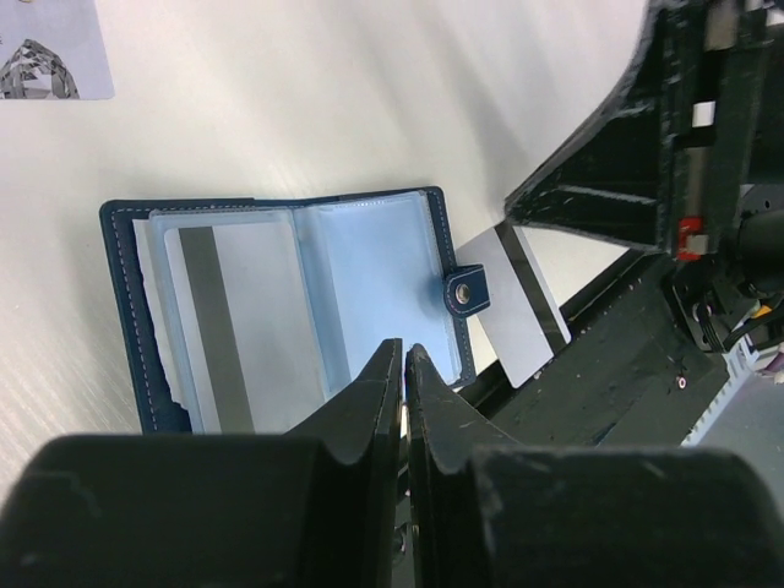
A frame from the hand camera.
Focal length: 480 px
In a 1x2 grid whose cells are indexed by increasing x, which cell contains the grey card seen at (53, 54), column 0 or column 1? column 0
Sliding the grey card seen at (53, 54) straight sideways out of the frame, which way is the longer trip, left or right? right
